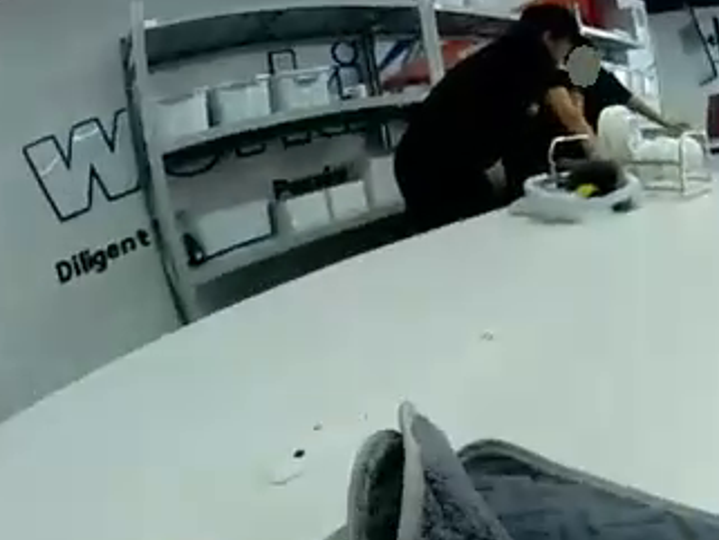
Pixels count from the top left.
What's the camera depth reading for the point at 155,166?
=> 5.9 feet
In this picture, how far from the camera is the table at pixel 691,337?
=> 1.2 feet
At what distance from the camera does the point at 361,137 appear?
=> 9.9 feet
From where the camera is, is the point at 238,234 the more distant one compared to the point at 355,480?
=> Yes
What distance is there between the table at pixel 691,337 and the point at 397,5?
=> 8.3 feet
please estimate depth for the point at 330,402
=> 1.4 feet
